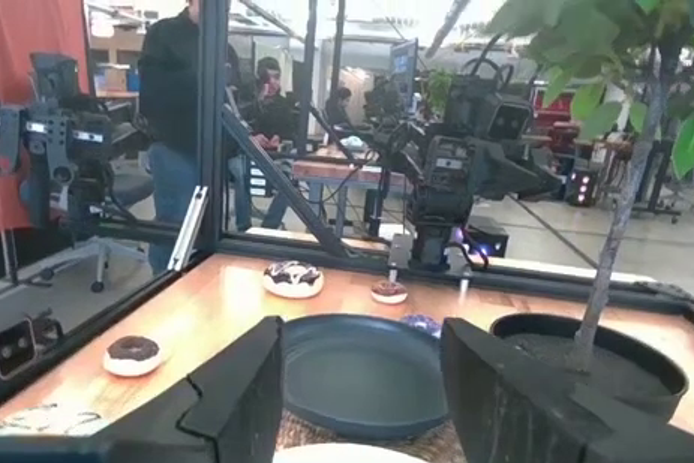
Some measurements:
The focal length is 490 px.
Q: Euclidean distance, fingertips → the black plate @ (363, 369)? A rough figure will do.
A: ~36 centimetres
